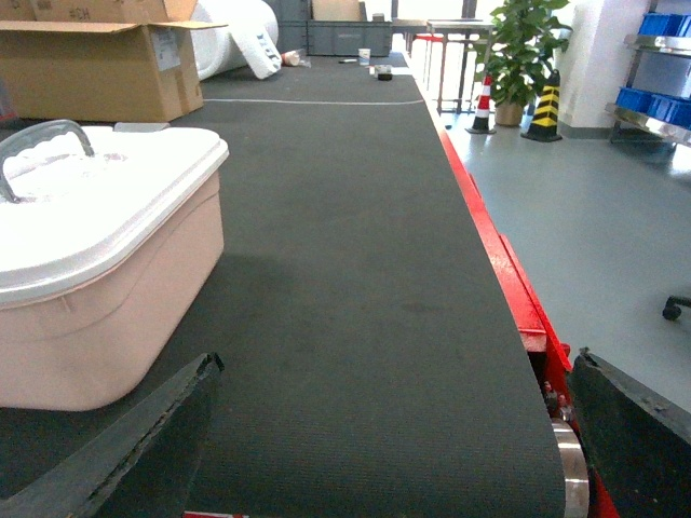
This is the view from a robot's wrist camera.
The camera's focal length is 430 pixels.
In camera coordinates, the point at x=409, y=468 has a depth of 32.3 cm.
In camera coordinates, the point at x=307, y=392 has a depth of 37.6 cm.
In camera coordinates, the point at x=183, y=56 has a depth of 127.3 cm.
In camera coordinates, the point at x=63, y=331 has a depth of 28.5 cm.
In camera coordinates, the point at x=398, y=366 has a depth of 40.1 cm.
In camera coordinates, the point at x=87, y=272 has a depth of 26.8 cm.
